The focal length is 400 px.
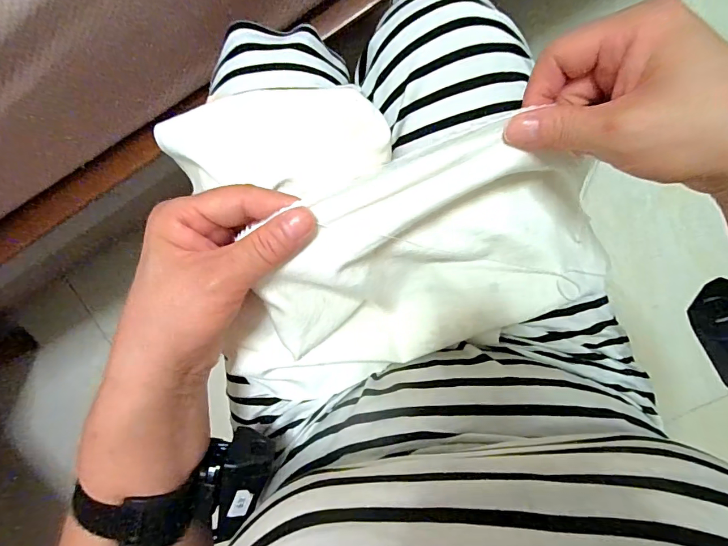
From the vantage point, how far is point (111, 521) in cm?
21.5

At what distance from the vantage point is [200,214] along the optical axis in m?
0.20

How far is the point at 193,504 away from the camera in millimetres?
243

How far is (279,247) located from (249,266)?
0.060 ft

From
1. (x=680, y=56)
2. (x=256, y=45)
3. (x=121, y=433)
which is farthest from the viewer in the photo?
(x=256, y=45)

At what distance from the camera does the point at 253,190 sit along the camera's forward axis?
209mm

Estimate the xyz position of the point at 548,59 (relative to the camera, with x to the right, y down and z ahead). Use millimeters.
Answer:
(94, -109, 202)

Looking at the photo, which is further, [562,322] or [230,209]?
[562,322]

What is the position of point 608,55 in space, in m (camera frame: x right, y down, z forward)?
(0.115, -0.102, 0.187)

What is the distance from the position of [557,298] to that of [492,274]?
0.05m

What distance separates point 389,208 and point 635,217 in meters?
0.63

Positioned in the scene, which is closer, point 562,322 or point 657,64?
point 657,64

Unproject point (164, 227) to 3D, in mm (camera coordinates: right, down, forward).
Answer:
(-100, -23, 199)

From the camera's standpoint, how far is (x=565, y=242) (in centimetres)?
27.2

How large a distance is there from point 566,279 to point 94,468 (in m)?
0.30

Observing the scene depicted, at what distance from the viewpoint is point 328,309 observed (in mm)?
262

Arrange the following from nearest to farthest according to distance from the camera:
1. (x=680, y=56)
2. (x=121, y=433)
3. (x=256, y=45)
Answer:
(x=680, y=56)
(x=121, y=433)
(x=256, y=45)

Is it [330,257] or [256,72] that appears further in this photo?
[256,72]

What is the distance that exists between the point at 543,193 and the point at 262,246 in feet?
0.62

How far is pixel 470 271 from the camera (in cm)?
27.2

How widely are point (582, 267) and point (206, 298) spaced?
0.803 feet

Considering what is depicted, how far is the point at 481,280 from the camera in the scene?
272 millimetres

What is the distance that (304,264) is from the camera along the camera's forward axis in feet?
0.73
